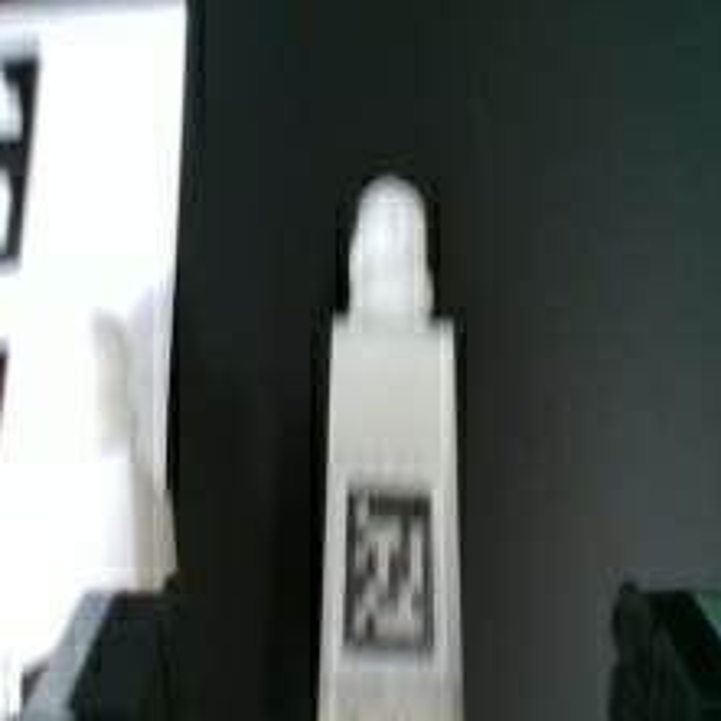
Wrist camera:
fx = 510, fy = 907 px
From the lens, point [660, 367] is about 0.16 meters away.
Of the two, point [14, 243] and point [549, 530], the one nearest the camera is point [549, 530].
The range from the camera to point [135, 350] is 0.16 meters.
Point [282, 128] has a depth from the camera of 0.18 meters.
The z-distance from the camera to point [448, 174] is 0.18 meters.
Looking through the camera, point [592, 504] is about 0.15 meters away.
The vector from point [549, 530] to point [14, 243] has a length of 0.18 meters.
